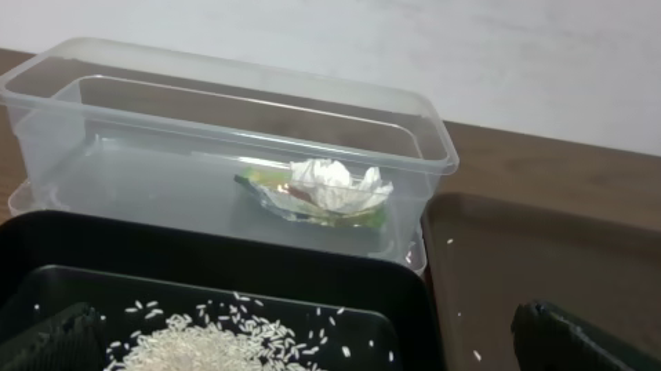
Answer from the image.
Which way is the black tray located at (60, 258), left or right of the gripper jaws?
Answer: Left for the black tray located at (60, 258).
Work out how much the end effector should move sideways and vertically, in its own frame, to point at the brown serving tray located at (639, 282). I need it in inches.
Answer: It's 11.4 in to the right and 7.3 in down.
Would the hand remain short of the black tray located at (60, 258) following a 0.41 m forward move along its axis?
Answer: No
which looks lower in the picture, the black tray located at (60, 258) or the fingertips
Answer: In the picture, the fingertips appear lower than the black tray located at (60, 258).
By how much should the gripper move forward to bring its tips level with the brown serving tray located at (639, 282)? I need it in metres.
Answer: Something like 0.232 m.
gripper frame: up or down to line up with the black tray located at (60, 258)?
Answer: In gripper coordinates, the vertical direction toward the black tray located at (60, 258) is down.
